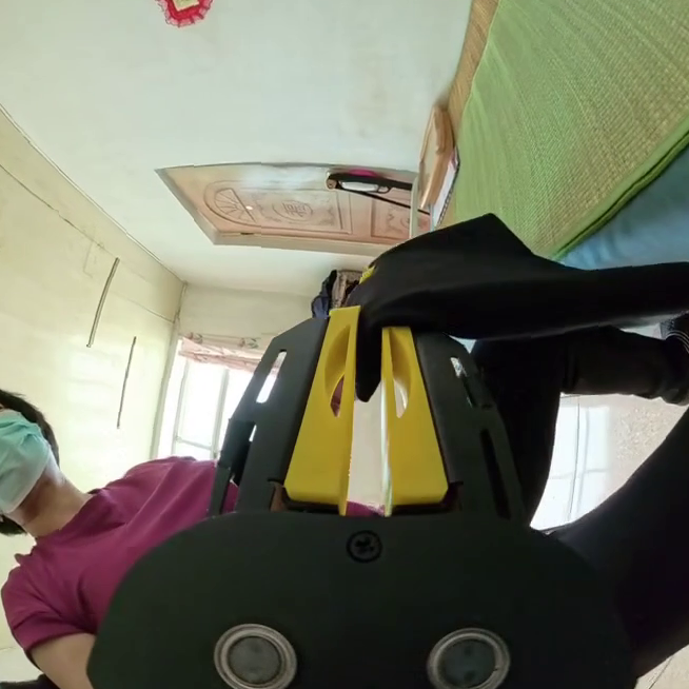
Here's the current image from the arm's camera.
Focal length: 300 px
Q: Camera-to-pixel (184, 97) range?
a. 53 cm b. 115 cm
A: b. 115 cm
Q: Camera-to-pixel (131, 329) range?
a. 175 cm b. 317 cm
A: b. 317 cm
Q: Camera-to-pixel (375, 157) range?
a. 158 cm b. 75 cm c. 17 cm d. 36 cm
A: a. 158 cm
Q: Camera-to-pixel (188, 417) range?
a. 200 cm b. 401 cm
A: b. 401 cm
